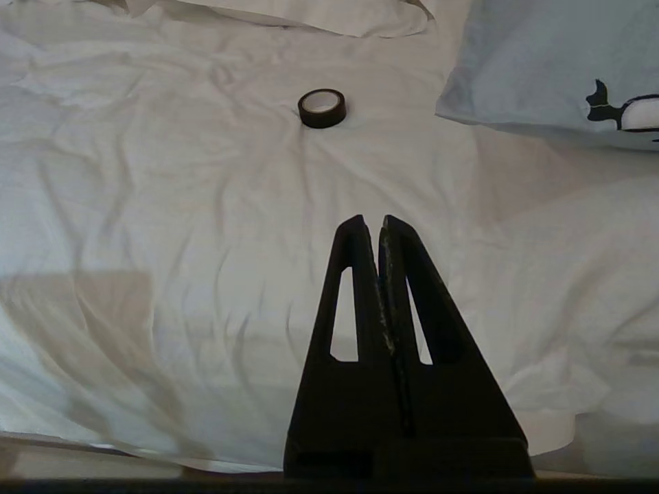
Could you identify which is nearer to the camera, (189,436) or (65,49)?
(189,436)

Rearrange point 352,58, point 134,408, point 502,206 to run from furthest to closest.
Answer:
point 352,58 → point 134,408 → point 502,206

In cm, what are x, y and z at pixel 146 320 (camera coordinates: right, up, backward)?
(-14.5, -5.8, -35.2)

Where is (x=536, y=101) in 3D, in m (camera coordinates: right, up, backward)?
(0.102, 0.072, -0.213)

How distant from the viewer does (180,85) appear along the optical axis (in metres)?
0.57

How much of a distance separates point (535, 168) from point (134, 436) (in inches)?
16.85

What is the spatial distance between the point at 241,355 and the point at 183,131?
27.3cm

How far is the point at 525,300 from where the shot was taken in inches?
10.55

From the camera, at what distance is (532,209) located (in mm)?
290

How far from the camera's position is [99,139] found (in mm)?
478

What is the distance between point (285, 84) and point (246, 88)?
5.0 cm

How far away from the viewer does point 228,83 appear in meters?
0.57

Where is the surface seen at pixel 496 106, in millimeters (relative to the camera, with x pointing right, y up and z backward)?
(83, 70, -217)

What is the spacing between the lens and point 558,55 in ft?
0.69

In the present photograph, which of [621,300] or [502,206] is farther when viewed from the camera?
[502,206]

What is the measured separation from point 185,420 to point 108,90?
1.385ft

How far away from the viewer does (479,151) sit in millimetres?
379

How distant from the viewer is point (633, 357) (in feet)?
0.82

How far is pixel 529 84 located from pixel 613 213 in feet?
0.33

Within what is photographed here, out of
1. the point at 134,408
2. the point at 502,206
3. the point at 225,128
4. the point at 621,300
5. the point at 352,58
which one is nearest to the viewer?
the point at 621,300

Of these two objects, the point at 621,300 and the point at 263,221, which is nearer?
the point at 621,300

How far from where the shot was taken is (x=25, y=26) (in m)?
0.75

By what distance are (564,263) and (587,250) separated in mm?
15
